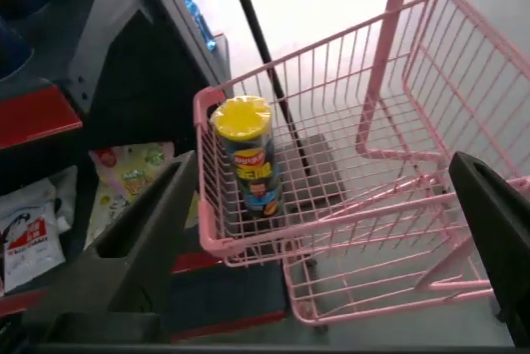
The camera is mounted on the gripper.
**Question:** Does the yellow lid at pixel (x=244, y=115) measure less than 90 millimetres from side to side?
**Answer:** yes

